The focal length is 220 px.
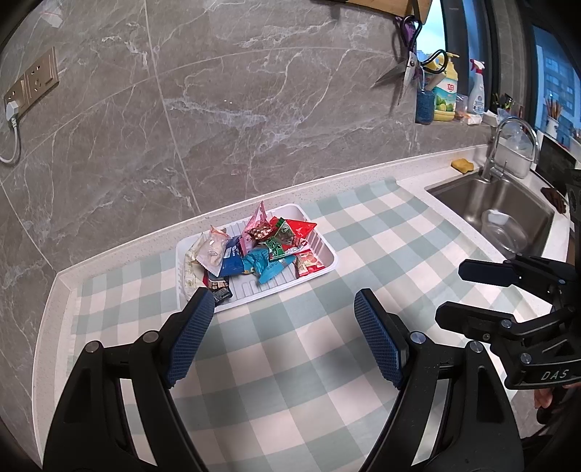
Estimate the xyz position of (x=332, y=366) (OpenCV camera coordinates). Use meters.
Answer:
(0.070, 0.191, 0.280)

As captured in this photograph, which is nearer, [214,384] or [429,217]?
[214,384]

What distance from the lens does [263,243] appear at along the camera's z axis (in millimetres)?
440

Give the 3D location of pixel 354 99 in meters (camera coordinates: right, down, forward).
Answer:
(0.185, -0.354, 0.495)

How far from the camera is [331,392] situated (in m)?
0.247

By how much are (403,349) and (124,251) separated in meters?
0.594

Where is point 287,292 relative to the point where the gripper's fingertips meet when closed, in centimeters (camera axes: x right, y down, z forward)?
(0.7, 7.5, 28.2)

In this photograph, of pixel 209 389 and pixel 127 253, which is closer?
pixel 209 389

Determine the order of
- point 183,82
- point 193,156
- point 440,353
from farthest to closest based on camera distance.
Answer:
point 193,156 > point 183,82 > point 440,353

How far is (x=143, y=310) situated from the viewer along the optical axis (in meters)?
0.391

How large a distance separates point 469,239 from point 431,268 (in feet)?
0.564

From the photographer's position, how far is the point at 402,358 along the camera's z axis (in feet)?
0.209

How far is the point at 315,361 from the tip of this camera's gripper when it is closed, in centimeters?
22.8

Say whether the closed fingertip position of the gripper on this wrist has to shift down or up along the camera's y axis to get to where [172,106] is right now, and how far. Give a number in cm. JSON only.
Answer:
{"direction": "up", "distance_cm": 28.2}

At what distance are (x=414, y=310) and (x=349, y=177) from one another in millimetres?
422

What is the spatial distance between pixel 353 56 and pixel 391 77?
0.515 ft

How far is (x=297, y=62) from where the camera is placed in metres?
0.386

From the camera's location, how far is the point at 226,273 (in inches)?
15.90

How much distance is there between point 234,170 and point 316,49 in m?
0.348

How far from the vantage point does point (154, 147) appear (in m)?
0.379

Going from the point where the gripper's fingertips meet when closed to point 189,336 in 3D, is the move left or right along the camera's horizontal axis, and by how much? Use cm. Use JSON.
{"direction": "left", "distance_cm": 4.0}

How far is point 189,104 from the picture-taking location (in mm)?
360

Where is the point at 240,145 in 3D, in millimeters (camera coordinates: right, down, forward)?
(-97, -194, 461)

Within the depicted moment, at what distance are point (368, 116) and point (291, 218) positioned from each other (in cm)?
36.7

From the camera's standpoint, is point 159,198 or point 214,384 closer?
point 214,384

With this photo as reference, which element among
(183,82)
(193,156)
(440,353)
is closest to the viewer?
(440,353)

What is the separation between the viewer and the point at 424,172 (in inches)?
30.10
